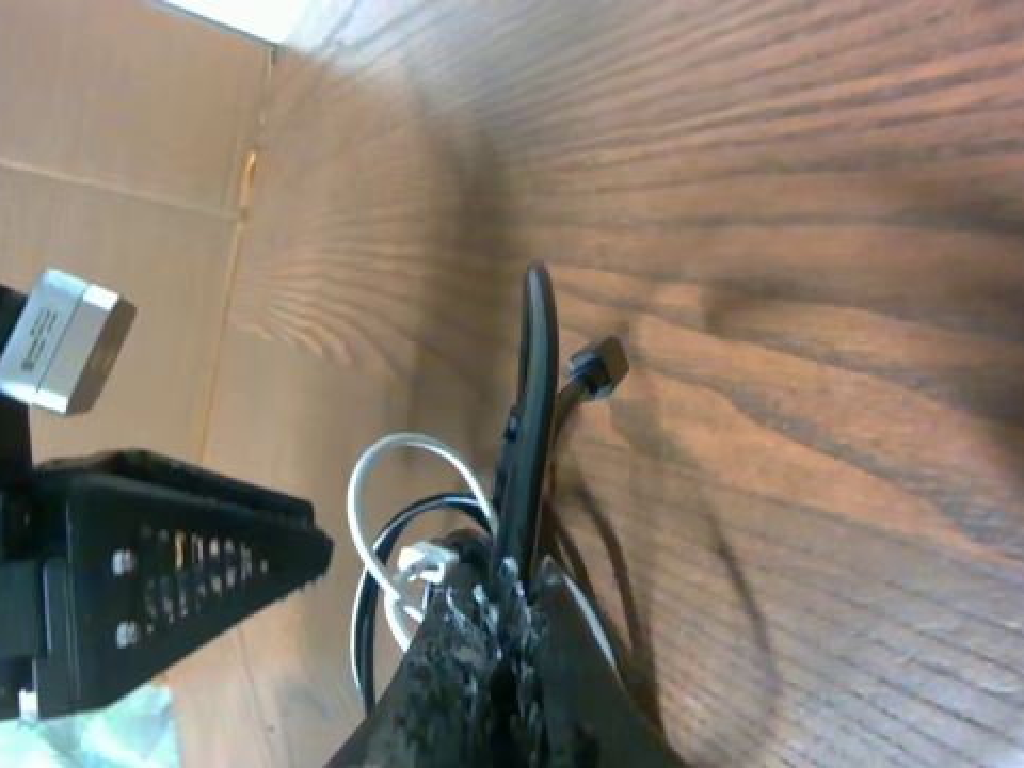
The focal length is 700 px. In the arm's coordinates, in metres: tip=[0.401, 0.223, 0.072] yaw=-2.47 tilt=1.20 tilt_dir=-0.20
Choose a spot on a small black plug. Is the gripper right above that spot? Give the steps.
Small black plug: pixel (604, 359)
Where the gripper would land: (842, 638)
Gap right in the image ≈ -0.053 m
Gap up in the image ≈ 0.075 m
Image right, in the arm's axes = (cos(yaw), sin(yaw)) = (cos(-2.47), sin(-2.47)) = (-0.783, -0.622)
Image up, in the arm's axes = (-sin(yaw), cos(yaw)) = (0.622, -0.783)
Move = gap right * image right + gap up * image up = -0.053 * (-0.783, -0.622) + 0.075 * (0.622, -0.783) = (0.088, -0.026) m
Goal = tip + move = (0.401, 0.223) + (0.088, -0.026) = (0.489, 0.197) m
Length of the move = sqrt(0.088^2 + (-0.026)^2) = 0.092 m
Lined up (within 0.02 m)? 0.092 >= 0.02, so no
